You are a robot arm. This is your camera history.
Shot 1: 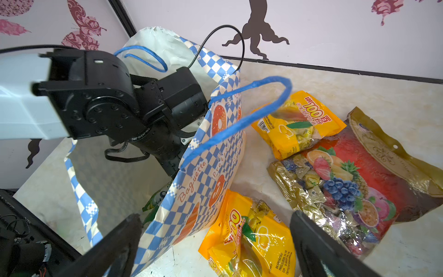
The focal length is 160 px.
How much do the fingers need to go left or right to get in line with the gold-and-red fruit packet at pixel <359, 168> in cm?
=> Right by 28.7 centimetres
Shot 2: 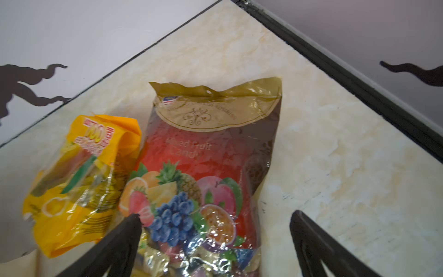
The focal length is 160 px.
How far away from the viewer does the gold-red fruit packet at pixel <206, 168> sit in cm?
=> 17.4 centimetres
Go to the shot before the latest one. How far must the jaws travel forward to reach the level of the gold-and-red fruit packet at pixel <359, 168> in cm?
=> 17.7 centimetres
